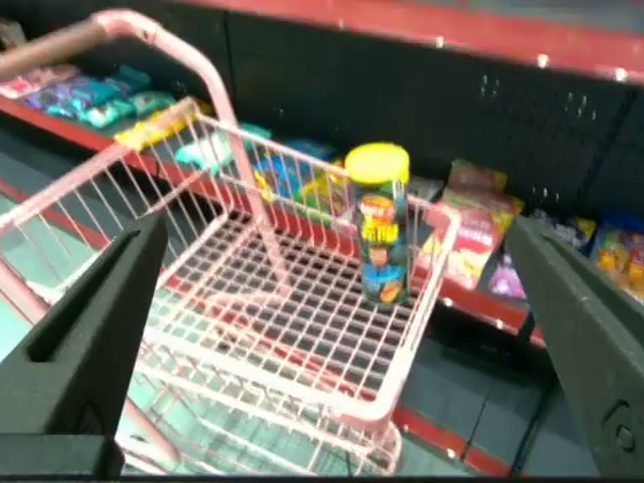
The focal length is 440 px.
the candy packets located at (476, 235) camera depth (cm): 77.8
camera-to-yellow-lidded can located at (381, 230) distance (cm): 50.3
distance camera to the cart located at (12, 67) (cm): 50.8
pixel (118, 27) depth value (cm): 64.4
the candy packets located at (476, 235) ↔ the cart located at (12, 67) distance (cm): 72.2
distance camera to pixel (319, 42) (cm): 93.7
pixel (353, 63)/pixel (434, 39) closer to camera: pixel (434, 39)
